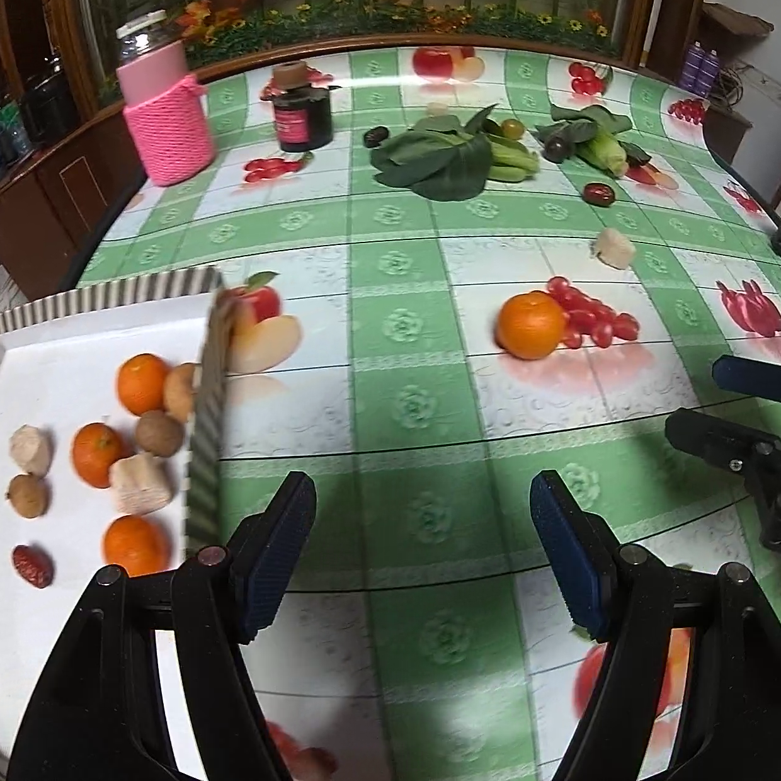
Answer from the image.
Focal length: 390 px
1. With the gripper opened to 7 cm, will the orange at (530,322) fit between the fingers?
yep
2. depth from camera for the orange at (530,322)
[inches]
about 6.9 in
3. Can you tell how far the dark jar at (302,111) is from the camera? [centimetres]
about 28.1 cm
